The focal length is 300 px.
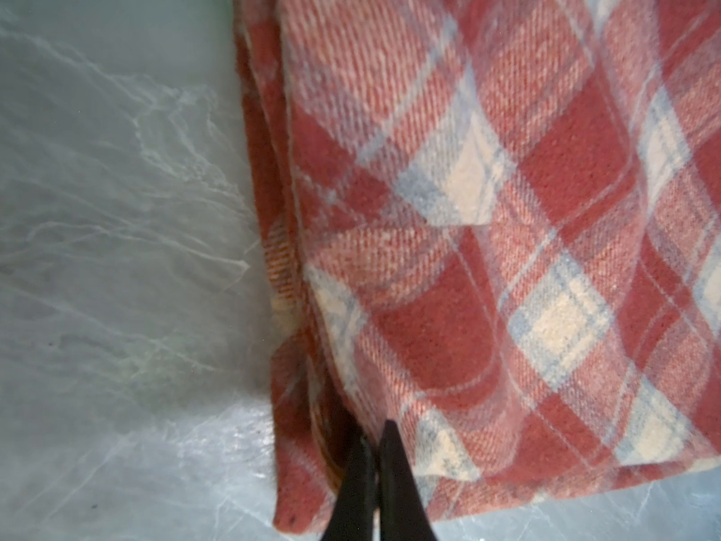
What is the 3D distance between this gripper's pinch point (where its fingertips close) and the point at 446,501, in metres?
0.069

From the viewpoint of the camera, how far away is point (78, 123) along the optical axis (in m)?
0.094

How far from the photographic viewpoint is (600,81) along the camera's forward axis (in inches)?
4.29

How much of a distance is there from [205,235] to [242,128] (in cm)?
3.6

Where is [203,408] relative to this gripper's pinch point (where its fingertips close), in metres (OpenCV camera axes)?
(-0.061, -0.003, 0.018)

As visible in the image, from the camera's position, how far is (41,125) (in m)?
0.092

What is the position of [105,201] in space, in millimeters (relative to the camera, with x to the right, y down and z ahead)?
(-78, -20, 98)

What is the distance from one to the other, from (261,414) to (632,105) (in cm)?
19.3

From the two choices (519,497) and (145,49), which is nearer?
(145,49)

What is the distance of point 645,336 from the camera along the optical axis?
0.151 meters

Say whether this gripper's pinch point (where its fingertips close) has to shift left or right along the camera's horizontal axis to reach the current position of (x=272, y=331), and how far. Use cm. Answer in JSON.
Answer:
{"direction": "left", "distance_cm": 3.7}

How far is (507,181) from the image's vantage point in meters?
0.111

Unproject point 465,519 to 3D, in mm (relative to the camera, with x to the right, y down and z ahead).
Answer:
(54, 118, 153)

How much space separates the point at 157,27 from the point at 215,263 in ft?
0.227

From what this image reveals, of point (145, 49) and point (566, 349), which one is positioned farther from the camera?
point (566, 349)

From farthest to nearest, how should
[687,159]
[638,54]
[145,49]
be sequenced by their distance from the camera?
[687,159] > [638,54] > [145,49]

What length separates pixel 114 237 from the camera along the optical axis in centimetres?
10.0

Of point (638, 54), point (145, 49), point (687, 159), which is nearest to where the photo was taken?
point (145, 49)

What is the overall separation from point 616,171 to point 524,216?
0.046 metres

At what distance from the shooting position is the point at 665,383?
0.517 feet

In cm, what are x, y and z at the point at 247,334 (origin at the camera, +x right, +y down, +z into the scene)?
(-4.1, 2.2, 11.4)

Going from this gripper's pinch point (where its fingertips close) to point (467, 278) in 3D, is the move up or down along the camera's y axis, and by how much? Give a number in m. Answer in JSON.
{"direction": "up", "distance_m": 0.047}

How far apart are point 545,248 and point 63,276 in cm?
17.1

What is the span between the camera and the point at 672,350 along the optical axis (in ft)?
0.518

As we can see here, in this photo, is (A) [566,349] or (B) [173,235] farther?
(A) [566,349]

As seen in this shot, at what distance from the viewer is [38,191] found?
9.4 cm

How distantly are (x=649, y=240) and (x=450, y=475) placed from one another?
0.474 feet
